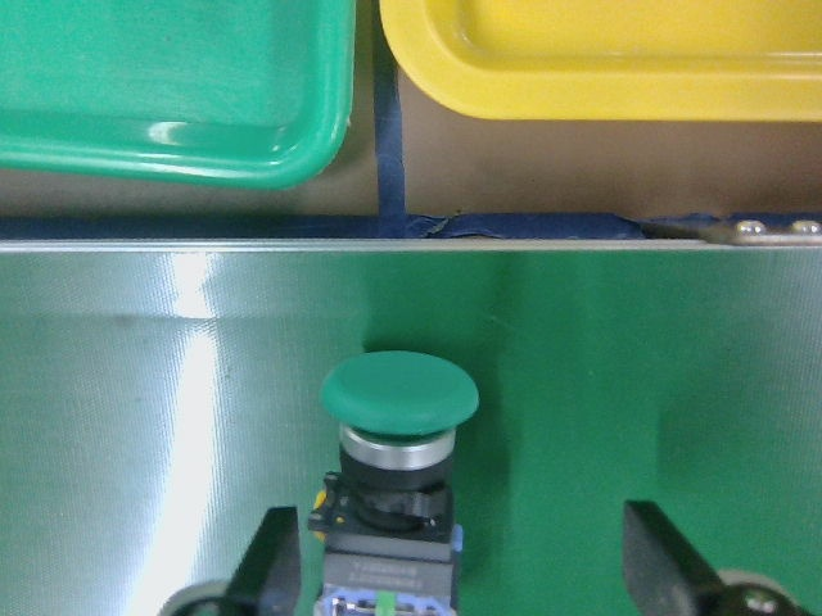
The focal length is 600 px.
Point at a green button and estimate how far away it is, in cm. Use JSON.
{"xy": [387, 392], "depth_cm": 15.0}
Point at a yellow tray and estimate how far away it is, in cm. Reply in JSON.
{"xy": [492, 58], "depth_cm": 20.3}
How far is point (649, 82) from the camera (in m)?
0.182
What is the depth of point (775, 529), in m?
0.170
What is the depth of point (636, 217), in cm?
22.0
